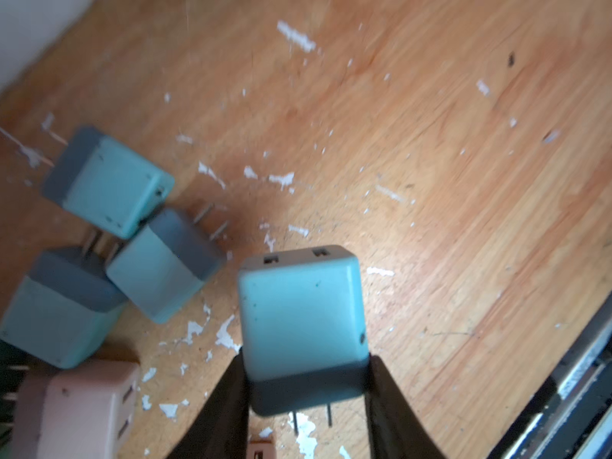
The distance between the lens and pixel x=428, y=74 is 18 centimeters.
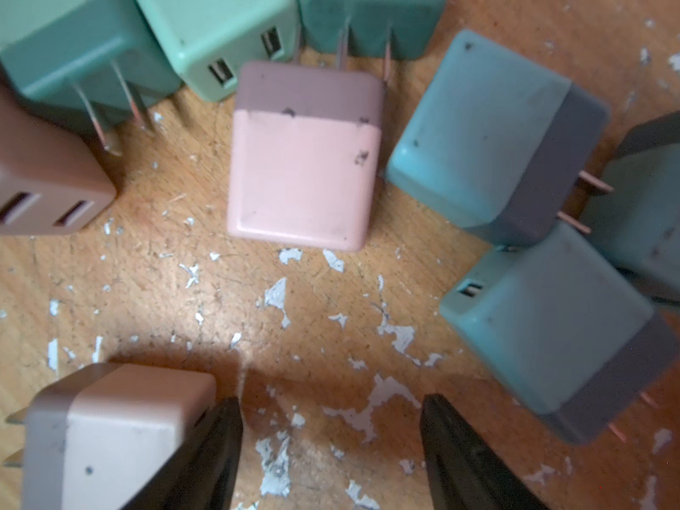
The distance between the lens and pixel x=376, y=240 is 10 centimeters.
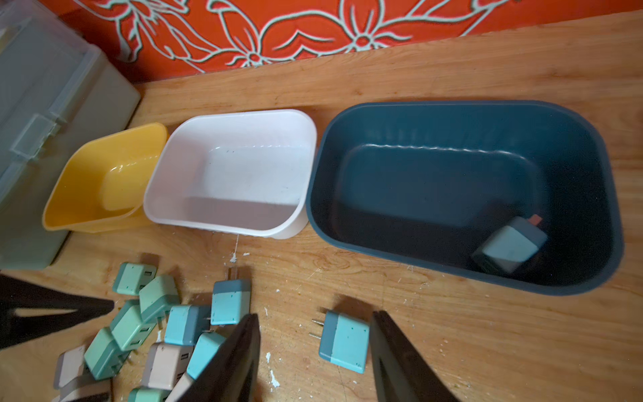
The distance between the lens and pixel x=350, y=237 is 28 centimeters.
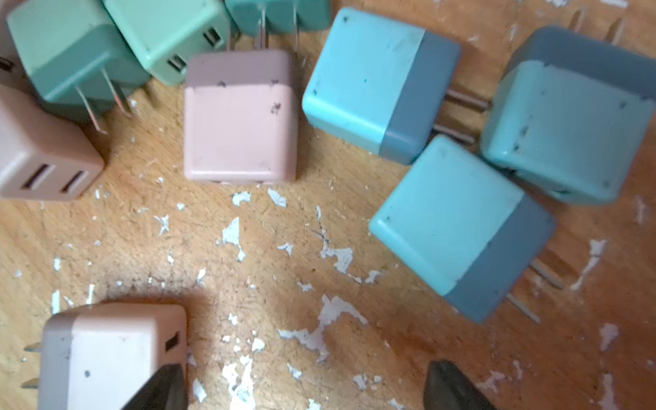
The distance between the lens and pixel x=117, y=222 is 15 centimeters.
